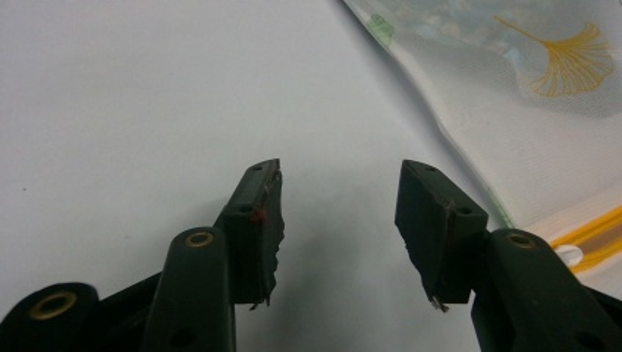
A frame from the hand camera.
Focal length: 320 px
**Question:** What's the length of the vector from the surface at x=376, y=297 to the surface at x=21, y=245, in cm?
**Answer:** 14.0

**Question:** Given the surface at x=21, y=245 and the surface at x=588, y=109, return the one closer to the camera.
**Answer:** surface at x=21, y=245

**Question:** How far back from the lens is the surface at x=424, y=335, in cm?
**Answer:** 11.6

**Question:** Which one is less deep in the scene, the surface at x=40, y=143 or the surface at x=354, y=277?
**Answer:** surface at x=354, y=277

